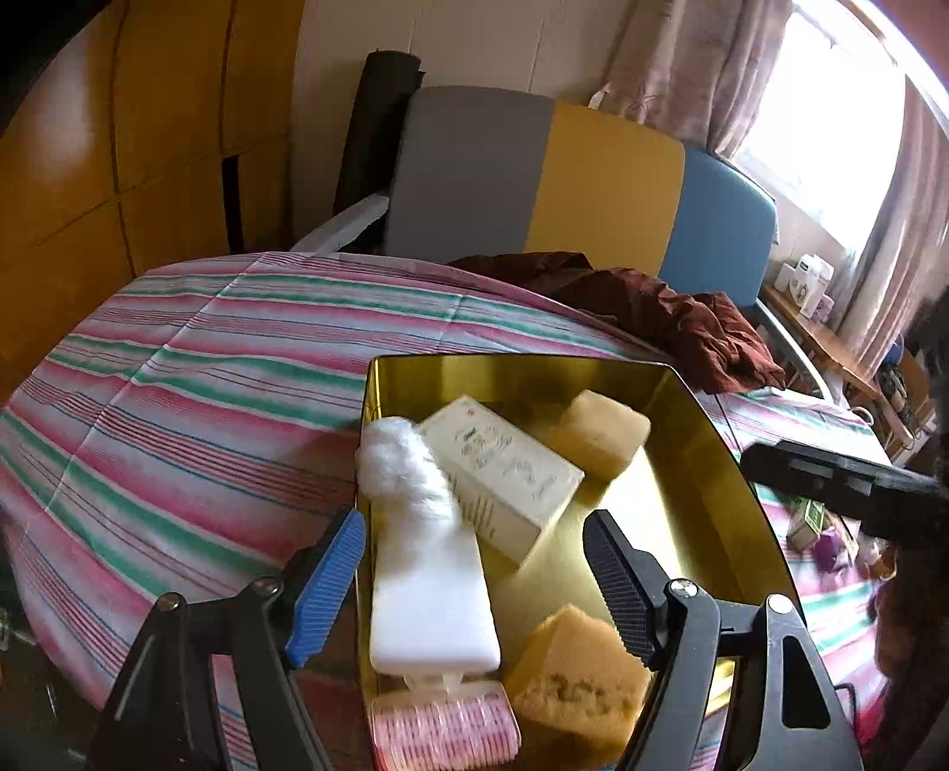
1. So how long's the cream carton? Measure in cm. A rough figure will do. Format: JSON
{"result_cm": 10}
2. How wide does the cream carton measure? Measure in cm. A rough figure will do. Format: JSON
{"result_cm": 6}
3. I want the one farther from the camera, the white flat bottle or the pink ribbed roller. Format: JSON
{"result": "white flat bottle"}
4. Which is the far one, the cream carton or the crumpled maroon garment? Format: JSON
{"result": "crumpled maroon garment"}
5. Depth-wise, which is further back, the cotton wad or the gold tin tray? Format: JSON
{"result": "gold tin tray"}
6. Please compute the straight-line distance between the gold tin tray @ x=522, y=363 and the cotton wad @ x=397, y=463. Measure in cm. A rough figure will do. Format: JSON
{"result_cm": 15}
7. Measure the cream carton @ x=505, y=468 to the pink ribbed roller @ x=445, y=723, straight line. Measure in cm. A rough figure will do. Format: JSON
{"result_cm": 14}
